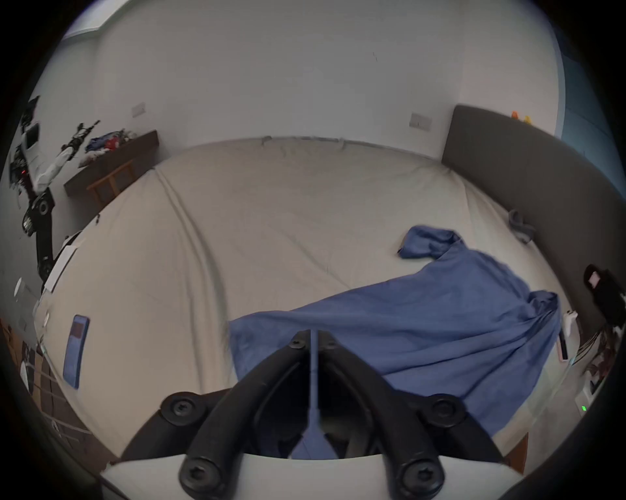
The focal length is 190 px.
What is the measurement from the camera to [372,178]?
62.1 cm

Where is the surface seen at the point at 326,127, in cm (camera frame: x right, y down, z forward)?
(9.0, -82.8, 106.0)

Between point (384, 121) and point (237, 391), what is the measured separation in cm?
142.8

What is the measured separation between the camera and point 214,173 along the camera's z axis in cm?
61.8

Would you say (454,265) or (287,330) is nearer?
(287,330)

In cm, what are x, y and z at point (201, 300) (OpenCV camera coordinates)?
(-17.3, 7.7, 24.6)

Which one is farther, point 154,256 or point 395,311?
point 154,256

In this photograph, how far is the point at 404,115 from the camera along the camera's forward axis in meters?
0.95

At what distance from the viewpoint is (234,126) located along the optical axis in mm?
1026

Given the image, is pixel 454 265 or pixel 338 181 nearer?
pixel 454 265

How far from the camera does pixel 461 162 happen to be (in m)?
0.89

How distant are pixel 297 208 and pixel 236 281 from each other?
236 millimetres

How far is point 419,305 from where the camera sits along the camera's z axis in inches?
10.02

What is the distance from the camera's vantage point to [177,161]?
0.80 m

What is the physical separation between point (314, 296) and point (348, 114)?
122.8 centimetres

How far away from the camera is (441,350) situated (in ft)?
0.62

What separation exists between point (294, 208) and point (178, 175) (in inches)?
24.67

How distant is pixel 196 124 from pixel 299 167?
3.500ft

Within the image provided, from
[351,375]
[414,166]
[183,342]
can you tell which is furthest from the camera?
[414,166]

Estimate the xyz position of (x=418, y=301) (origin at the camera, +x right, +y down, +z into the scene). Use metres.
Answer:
(0.168, 0.081, 0.261)

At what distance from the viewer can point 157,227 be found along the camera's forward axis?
0.37 m

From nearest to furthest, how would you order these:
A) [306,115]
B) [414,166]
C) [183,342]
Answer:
1. [183,342]
2. [414,166]
3. [306,115]

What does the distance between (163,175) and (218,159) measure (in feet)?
0.95
